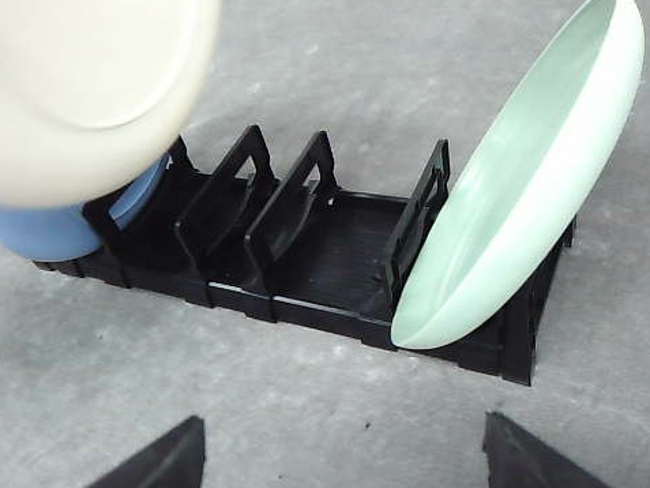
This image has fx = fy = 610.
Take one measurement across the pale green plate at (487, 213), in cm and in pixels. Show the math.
Physical span ≈ 16.5 cm
Edges: (416, 348), (638, 9)
Apparent span = √((638 - 416)² + (348 - 9)²) = 405 px
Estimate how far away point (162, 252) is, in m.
0.468
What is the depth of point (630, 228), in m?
0.396
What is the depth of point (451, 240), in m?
0.385
